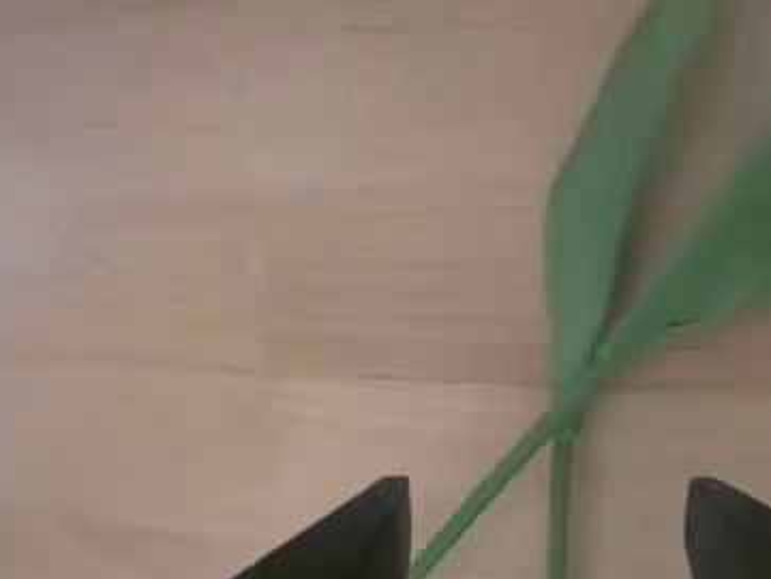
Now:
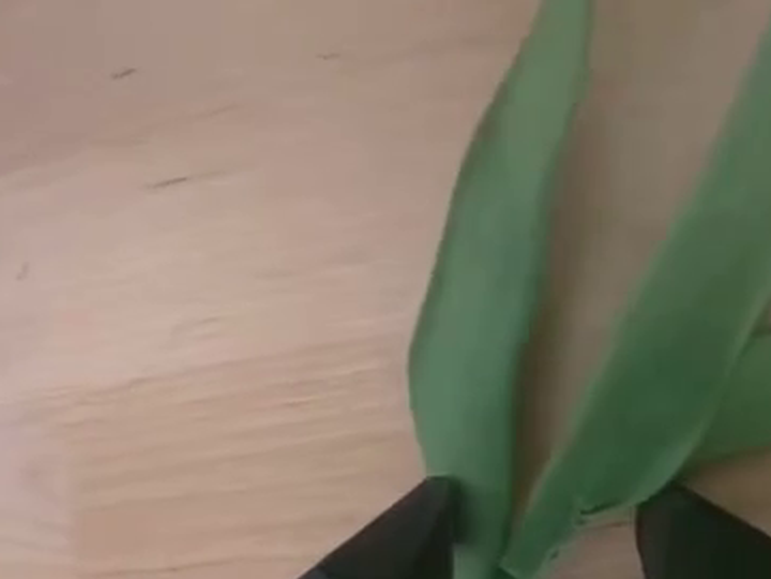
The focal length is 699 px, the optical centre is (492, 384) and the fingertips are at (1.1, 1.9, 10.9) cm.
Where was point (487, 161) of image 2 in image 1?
[639, 50]
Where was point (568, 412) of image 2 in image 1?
[662, 257]
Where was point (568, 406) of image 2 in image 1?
[663, 252]
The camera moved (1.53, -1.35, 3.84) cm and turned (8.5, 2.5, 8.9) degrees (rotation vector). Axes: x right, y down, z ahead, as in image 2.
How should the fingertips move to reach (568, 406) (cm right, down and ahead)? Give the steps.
Same point in image 1: (663, 252)
Lens distortion: small
Corrected for the turn = (663, 252) rotated by (-8.5, -2.5, -8.9) degrees = (614, 336)
Shift in y = 336 - 406 = -70 px
Pixels from centre = 336 - 384 = -48 px
Depth = (focal length * move down - pixels from centre * move ahead) / shift = (699 * (-1.35) - (-48) * 3.84) / (-70) = (-943.65 - (-184.32)) / (-70) = -759.33 / (-70) = 10.8 cm
Right of the camera = (x - centre x) * depth / focal length = (568 - 492) * 10.8 / 699 = 1.2 cm
Down from the camera = (y - centre y) * depth / focal length = (406 - 384) * 10.8 / 699 = 0.3 cm
Offset = (right, down, depth) - fingertips = (1.2, 0.3, 10.8) - (1.1, 1.9, 10.9) = (0.1, -1.6, -0.1) cm
Between the fingers? maybe
